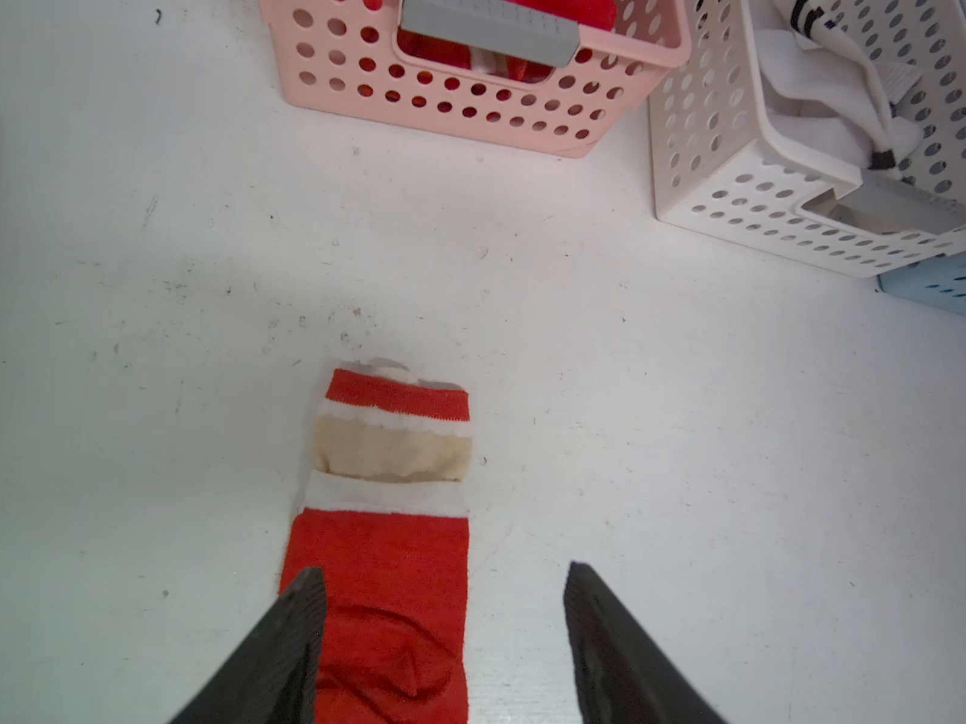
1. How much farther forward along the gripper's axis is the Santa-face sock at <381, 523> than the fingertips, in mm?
70
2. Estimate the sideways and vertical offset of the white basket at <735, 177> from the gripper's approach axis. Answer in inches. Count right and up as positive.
(6.4, 2.7)
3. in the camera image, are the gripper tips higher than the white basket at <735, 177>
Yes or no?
No
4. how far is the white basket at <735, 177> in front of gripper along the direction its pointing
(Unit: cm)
18.7
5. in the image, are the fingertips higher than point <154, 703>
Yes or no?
Yes
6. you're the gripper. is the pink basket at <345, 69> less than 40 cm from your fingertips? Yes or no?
Yes
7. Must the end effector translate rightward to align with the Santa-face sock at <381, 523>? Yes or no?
No
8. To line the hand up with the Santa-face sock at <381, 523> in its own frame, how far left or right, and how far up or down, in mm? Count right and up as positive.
(-31, -59)
